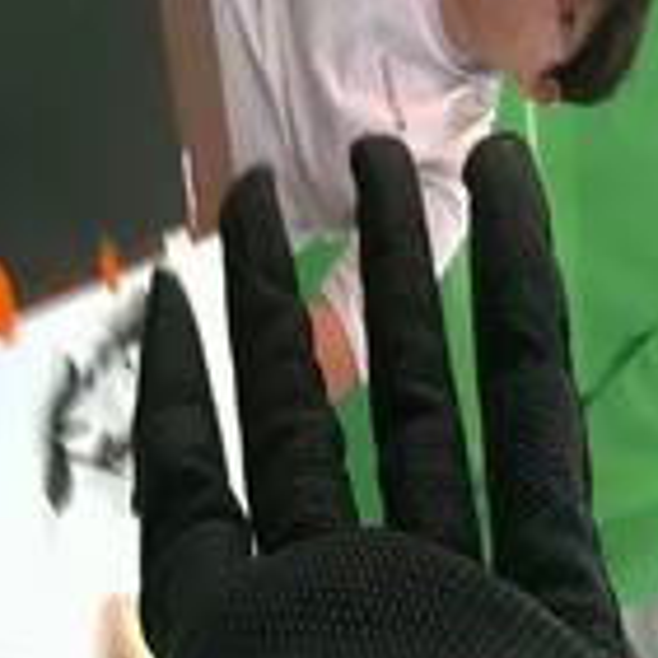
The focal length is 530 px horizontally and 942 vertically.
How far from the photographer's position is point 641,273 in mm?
1387

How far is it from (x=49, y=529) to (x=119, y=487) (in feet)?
0.172

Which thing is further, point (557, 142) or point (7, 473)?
point (557, 142)

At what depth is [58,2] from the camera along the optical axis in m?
0.270

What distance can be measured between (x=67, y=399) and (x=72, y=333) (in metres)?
0.019

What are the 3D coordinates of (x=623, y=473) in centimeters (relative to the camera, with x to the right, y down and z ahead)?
(83.8, 23.3, 144.0)

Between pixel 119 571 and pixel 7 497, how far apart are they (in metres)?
0.073

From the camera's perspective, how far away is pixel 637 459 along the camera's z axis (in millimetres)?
1430

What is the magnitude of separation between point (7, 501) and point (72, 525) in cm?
3.7

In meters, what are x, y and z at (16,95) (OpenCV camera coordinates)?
(-0.134, -0.057, 0.236)

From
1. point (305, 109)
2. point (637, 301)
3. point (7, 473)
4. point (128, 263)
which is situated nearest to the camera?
point (7, 473)

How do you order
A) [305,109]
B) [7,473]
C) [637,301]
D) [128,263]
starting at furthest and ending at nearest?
[637,301] > [305,109] > [128,263] > [7,473]

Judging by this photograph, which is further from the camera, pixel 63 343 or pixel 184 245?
pixel 184 245

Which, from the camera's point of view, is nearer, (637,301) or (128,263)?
(128,263)

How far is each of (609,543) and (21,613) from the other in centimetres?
158.0

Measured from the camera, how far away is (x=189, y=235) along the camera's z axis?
40.4cm

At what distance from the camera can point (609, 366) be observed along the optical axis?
4.649ft

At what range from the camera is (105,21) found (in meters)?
0.312

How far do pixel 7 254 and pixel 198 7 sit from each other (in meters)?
0.294

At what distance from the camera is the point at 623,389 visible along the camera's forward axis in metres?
1.403

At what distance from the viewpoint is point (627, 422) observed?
4.645ft

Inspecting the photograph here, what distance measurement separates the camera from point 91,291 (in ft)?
0.904

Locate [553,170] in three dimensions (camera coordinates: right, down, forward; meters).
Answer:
(0.625, -0.248, 1.410)
